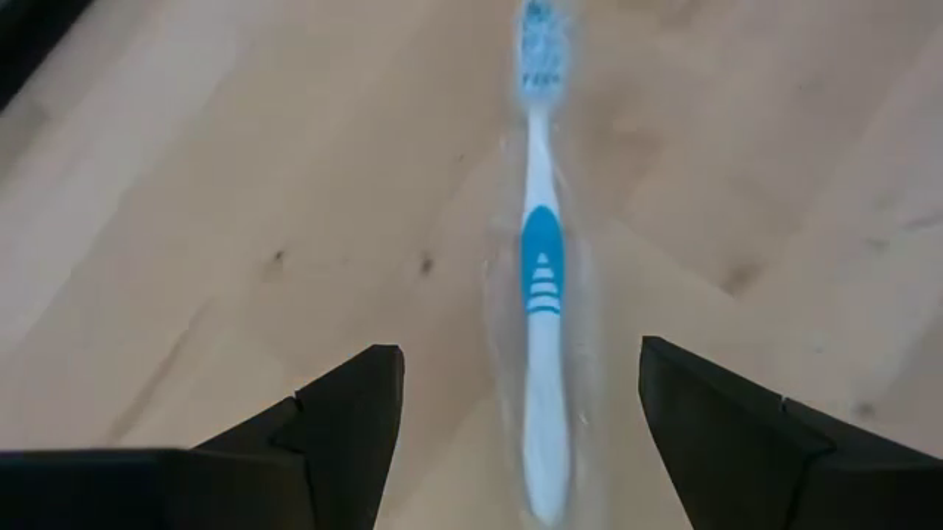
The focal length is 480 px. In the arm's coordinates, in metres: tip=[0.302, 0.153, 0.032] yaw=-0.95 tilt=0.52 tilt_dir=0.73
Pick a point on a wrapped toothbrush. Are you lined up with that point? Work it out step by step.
Wrapped toothbrush: pixel (538, 295)
Where the gripper would land: (516, 351)
Offset right in the picture ≈ 0.007 m
Offset up in the picture ≈ 0.016 m
Picture right, in the arm's axes = (cos(yaw), sin(yaw)) = (cos(-0.95), sin(-0.95)) = (0.582, -0.813)
Picture up, in the arm's axes = (-sin(yaw), cos(yaw)) = (0.813, 0.582)
Move = offset right * picture right + offset up * picture up = 0.007 * (0.582, -0.813) + 0.016 * (0.813, 0.582) = (0.017, 0.004) m
Target = tip + move = (0.302, 0.153) + (0.017, 0.004) = (0.319, 0.157) m
Distance to move = sqrt(0.017^2 + 0.004^2) = 0.017 m
Lined up (within 0.02 m)? 0.017 < 0.02, so yes
